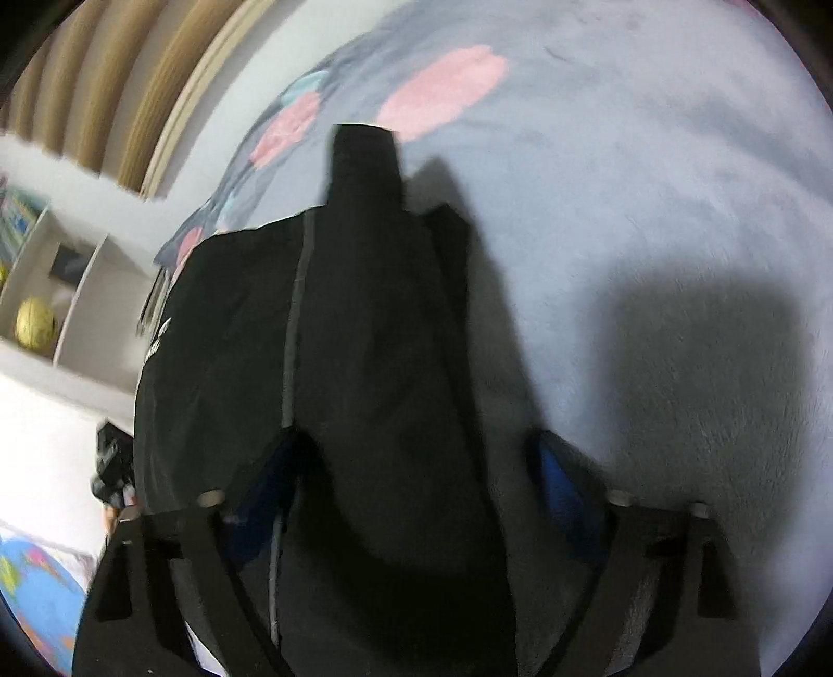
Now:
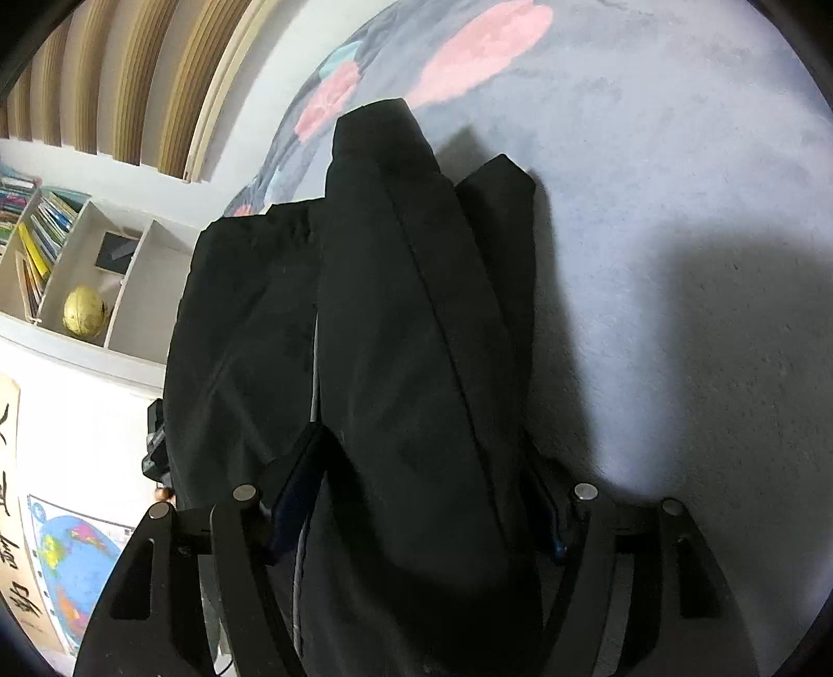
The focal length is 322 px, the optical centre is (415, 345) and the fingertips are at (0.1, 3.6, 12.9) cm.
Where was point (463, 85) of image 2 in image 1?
[416, 129]
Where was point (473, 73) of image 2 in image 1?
[427, 118]
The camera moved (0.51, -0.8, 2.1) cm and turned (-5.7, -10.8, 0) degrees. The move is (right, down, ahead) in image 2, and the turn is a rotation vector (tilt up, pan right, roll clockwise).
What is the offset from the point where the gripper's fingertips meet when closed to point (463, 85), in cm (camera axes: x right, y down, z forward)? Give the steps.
Match in image 1: (416, 129)
Lens distortion: too large to triangulate
Estimated depth: about 15.0 cm
Right of the camera: about 3.0 cm
Down from the camera: about -16.3 cm
From the fingertips = (right, down, depth) - fingertips = (3.0, -16.3, 15.0) - (0.1, 3.6, 12.9) = (2.9, -19.9, 2.1) cm
Between the fingers? no
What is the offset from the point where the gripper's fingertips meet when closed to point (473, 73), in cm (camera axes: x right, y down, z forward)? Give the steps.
Match in image 1: (427, 118)
Lens distortion: too large to triangulate
Estimated depth: about 14.5 cm
Right of the camera: about 3.6 cm
Down from the camera: about -17.1 cm
From the fingertips = (right, down, depth) - fingertips = (3.6, -17.1, 14.5) - (0.1, 3.6, 12.9) = (3.5, -20.7, 1.6) cm
Between the fingers? no
